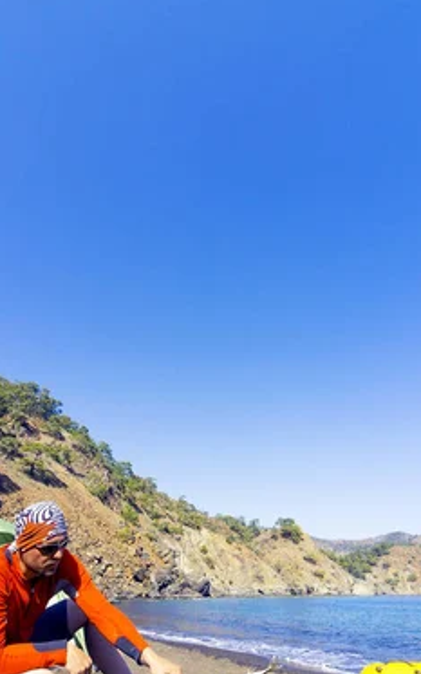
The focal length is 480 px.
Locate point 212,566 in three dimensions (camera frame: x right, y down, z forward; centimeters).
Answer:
(17, 3352, 6578)

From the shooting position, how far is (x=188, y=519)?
7356 centimetres

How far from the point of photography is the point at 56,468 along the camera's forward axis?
176ft

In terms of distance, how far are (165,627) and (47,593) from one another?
742 inches

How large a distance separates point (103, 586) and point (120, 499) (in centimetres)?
2565

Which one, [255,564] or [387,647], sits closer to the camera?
[387,647]

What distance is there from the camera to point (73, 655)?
11.6 ft

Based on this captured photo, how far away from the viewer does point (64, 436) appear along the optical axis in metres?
70.0

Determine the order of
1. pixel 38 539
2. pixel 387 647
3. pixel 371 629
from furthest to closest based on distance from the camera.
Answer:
pixel 371 629, pixel 387 647, pixel 38 539

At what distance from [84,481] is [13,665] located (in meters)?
57.6

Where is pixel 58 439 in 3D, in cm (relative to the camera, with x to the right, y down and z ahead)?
(-2215, 1567, 6745)

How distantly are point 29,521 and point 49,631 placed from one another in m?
1.55

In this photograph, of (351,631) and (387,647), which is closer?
(387,647)

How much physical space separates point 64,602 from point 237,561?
75.9 m

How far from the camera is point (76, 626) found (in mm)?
4171

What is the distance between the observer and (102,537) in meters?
43.9

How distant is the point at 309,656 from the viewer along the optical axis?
1272 cm

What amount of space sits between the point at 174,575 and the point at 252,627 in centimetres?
3115

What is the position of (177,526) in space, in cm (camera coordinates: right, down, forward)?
(-473, 2772, 6578)

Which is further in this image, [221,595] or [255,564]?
[255,564]

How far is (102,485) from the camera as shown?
5725cm

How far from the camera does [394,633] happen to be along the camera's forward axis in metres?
19.8

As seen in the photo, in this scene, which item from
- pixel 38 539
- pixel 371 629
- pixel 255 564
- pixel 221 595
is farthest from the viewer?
pixel 255 564
